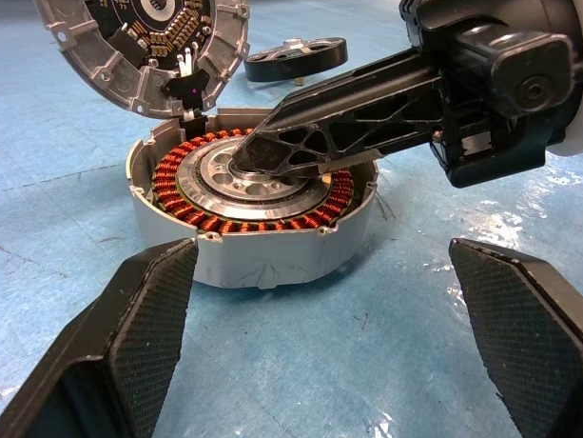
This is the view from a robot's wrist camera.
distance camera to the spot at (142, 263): 7.9 cm
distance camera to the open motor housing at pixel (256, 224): 12.8 cm
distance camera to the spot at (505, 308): 7.8 cm
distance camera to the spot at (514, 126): 10.5 cm
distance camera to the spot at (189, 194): 13.4 cm
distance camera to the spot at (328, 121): 11.5 cm
